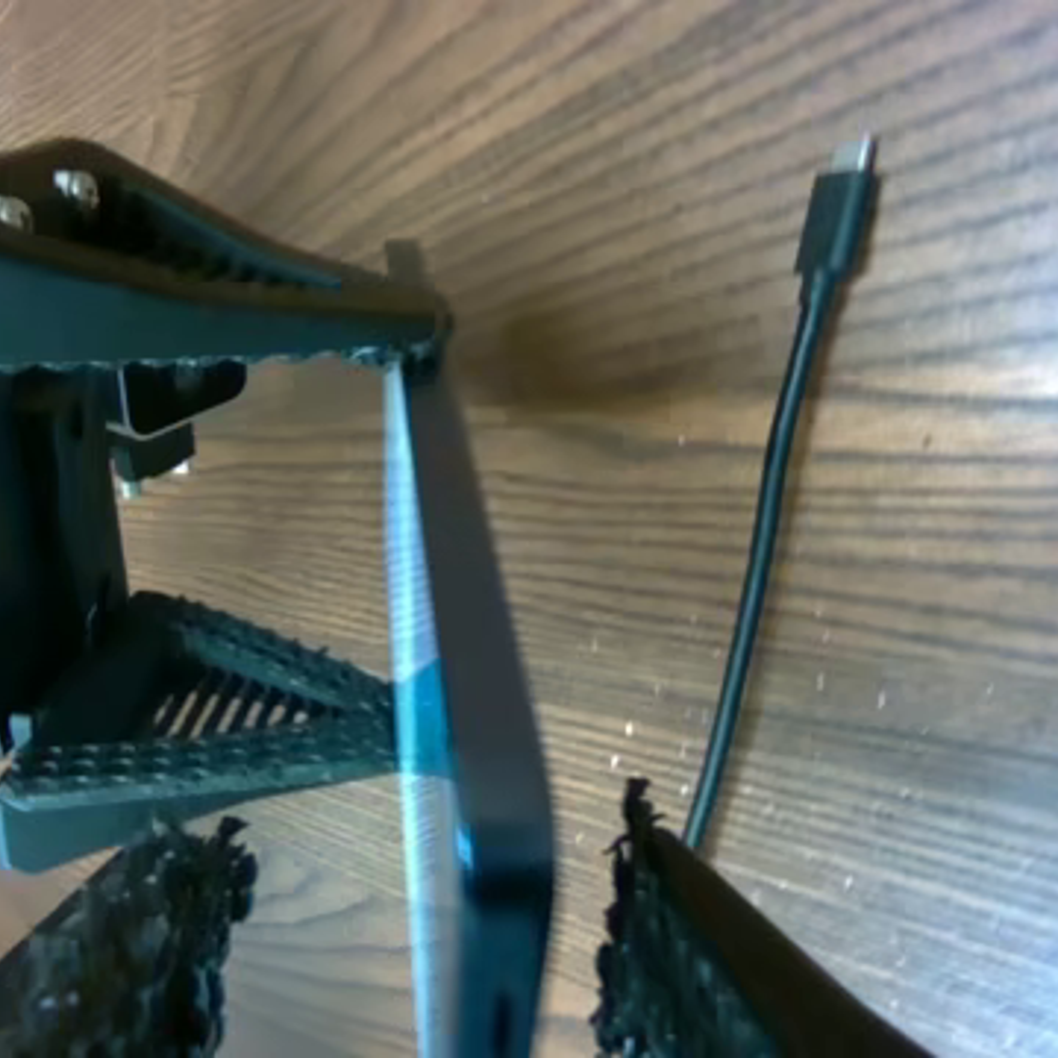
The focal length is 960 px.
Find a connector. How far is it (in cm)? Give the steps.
Location: (841, 201)
Edge pixels: (824, 278), (856, 141)
Span in the image = √((856 − 824)² + (278 − 141)²) = 141 px
Real span ≈ 2.8 cm
Depth = focal length × real span ÷ span in the image = 960 × 2.8 ÷ 141 = 19.1 cm
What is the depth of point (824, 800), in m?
0.210
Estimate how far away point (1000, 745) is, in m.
0.183
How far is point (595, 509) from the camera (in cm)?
24.2
